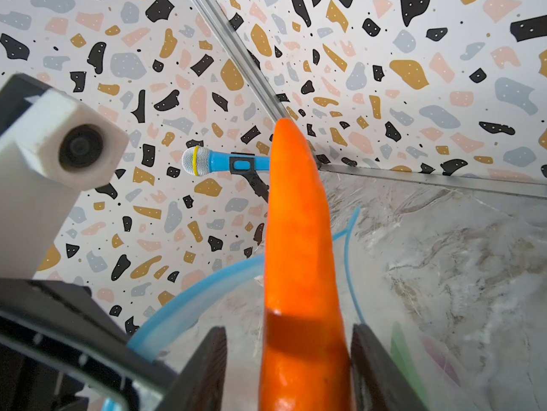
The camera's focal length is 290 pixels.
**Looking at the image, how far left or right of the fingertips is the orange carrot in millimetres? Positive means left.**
-5

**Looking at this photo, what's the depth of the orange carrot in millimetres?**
80

